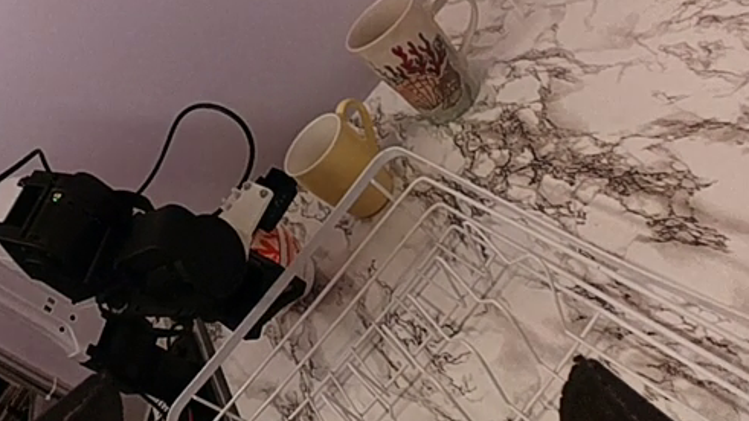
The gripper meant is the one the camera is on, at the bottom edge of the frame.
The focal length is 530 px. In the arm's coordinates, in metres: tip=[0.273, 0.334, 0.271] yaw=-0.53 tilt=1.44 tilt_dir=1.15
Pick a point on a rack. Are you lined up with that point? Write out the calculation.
Rack: at (405, 388)
Where the gripper would land if lowered straight down: below the picture
Offset right in the picture ~ -0.149 m
Offset up in the picture ~ 0.157 m
Picture right, in the arm's axes = (cos(yaw), sin(yaw)) = (cos(-0.53), sin(-0.53)) = (0.863, -0.506)
Picture up, in the arm's axes = (-sin(yaw), cos(yaw)) = (0.506, 0.863)
Move = offset right * picture right + offset up * picture up = -0.149 * (0.863, -0.506) + 0.157 * (0.506, 0.863) = (-0.049, 0.211) m
New position = tip + move = (0.273, 0.334) + (-0.049, 0.211) = (0.224, 0.545) m
Length of the move = sqrt((-0.049)**2 + 0.211**2) = 0.217 m
Lined up (within 0.02 m)? 0.217 >= 0.02, so no
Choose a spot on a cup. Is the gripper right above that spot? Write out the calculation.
Cup: at (395, 37)
Where the gripper would land if lowered straight down: below the picture
Offset right in the picture ~ -0.027 m
Offset up in the picture ~ 0.424 m
Picture right, in the arm's axes = (cos(yaw), sin(yaw)) = (cos(-0.53), sin(-0.53)) = (0.863, -0.506)
Picture up, in the arm's axes = (-sin(yaw), cos(yaw)) = (0.506, 0.863)
Move = offset right * picture right + offset up * picture up = -0.027 * (0.863, -0.506) + 0.424 * (0.506, 0.863) = (0.191, 0.380) m
New position = tip + move = (0.273, 0.334) + (0.191, 0.380) = (0.464, 0.714) m
Length of the move = sqrt(0.191**2 + 0.380**2) = 0.425 m
Lined up (within 0.02 m)? 0.425 >= 0.02, so no
